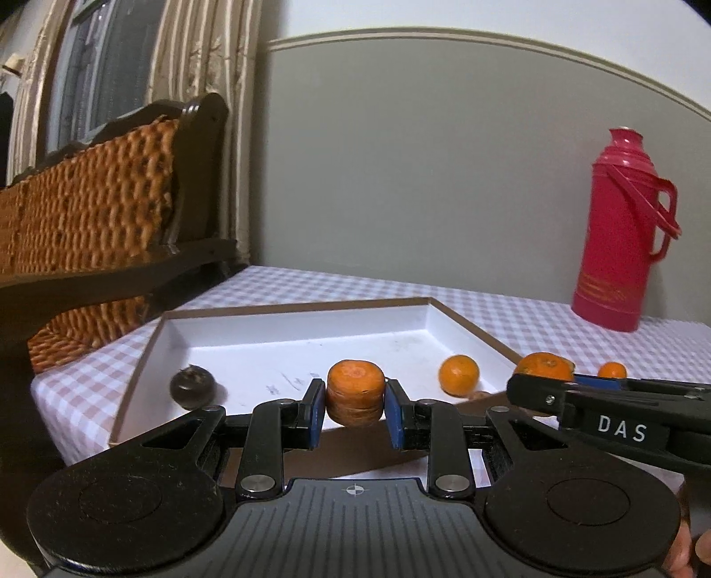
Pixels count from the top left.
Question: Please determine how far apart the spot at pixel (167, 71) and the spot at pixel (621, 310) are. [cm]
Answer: 111.4 centimetres

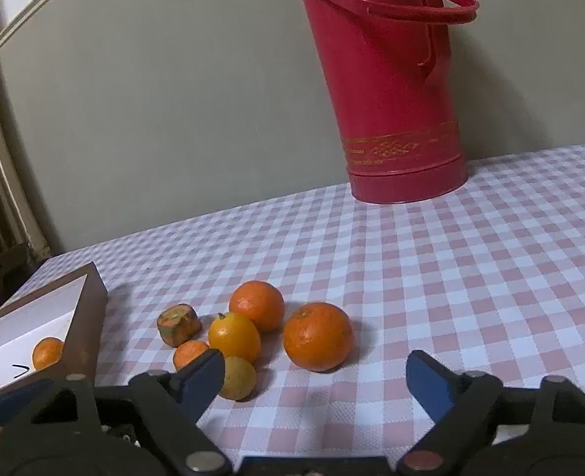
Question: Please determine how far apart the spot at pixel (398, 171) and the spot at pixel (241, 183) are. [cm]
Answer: 28.7 centimetres

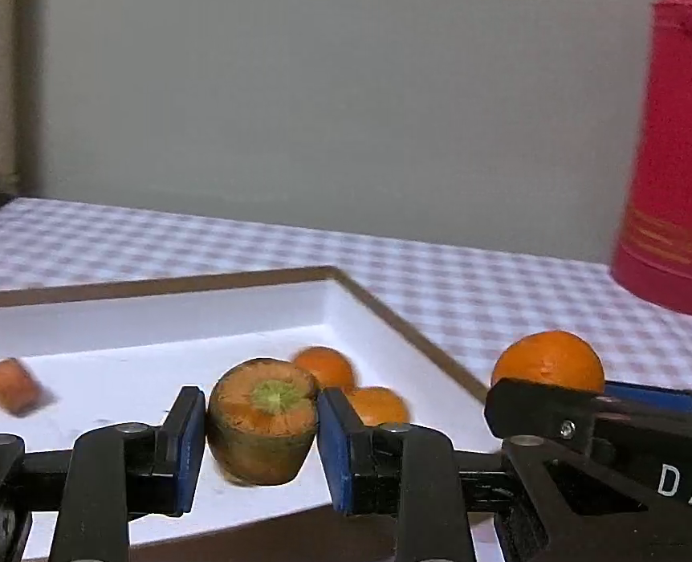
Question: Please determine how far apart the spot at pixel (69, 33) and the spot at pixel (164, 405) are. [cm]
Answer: 52.4 centimetres

